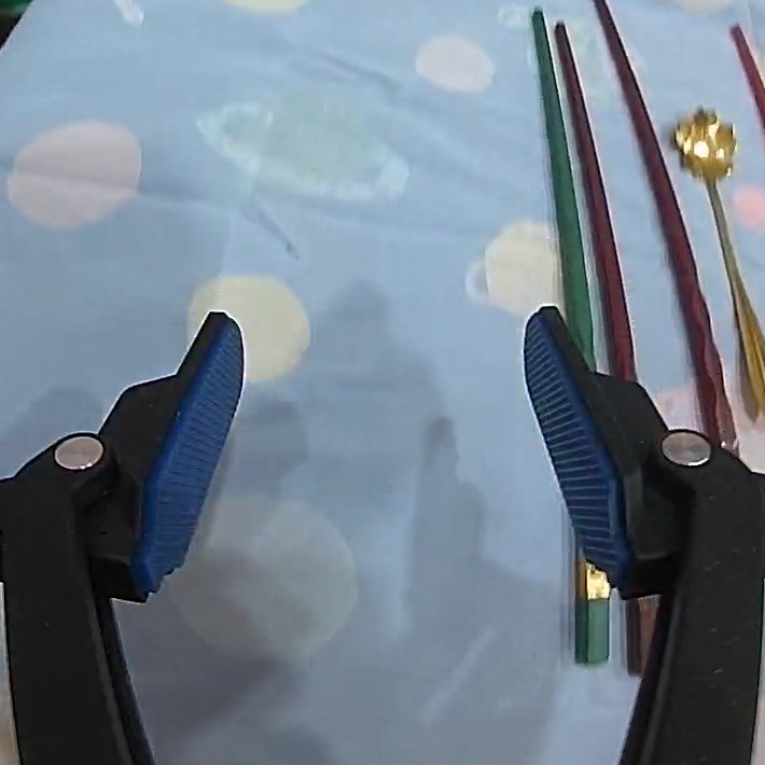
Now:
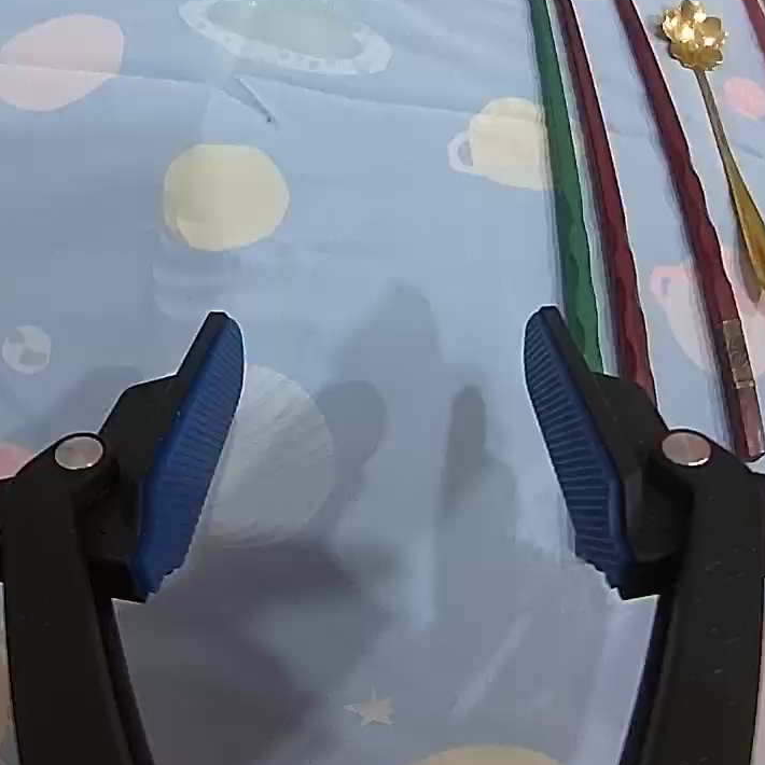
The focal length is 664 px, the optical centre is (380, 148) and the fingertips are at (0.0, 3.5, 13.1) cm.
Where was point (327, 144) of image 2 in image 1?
[347, 275]
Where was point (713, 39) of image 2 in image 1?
[725, 151]
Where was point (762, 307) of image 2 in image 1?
[759, 426]
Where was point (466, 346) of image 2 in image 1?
[479, 471]
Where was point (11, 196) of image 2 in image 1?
[36, 318]
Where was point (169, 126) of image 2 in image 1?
[191, 253]
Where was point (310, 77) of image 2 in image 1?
[329, 201]
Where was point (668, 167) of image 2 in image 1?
[675, 286]
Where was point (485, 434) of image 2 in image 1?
[494, 549]
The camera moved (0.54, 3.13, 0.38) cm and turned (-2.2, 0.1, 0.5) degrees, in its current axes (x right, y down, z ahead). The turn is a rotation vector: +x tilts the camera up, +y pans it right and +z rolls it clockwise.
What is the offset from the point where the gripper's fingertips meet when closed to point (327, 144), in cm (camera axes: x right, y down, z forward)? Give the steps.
Same point in image 1: (347, 275)
Lens distortion: small
With the camera's turn undone = (347, 275) rotated by (2.2, -0.1, -0.5) degrees = (347, 249)
Shift in y = 249 - 144 = 105 px
Pixels from centre = 249 - 148 = 101 px
Depth = (focal length * move down - pixels from centre * move ahead) / shift = (664 * 3.13 - 101 * 0.38) / 105 = (2078.32 - 38.38) / 105 = 2039.94 / 105 = 19.4 cm
Right of the camera = (x - centre x) * depth / focal length = (327 - 380) * 19.4 / 664 = -1.5 cm
Down from the camera = (y - centre y) * depth / focal length = (144 - 148) * 19.4 / 664 = -0.1 cm
Offset = (right, down, depth) - fingertips = (-1.5, -0.1, 19.4) - (0.0, 3.5, 13.1) = (-1.5, -3.6, 6.3) cm
Between the fingers? no
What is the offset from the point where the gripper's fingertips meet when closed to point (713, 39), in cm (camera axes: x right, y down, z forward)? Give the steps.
Same point in image 1: (725, 151)
Lens distortion: too large to triangulate
Estimated depth ~ 22.3 cm
Right of the camera ~ 12.4 cm
Down from the camera ~ -4.1 cm
Offset = (right, down, depth) - fingertips = (12.4, -4.1, 22.3) - (0.0, 3.5, 13.1) = (12.4, -7.6, 9.2) cm
Between the fingers? no
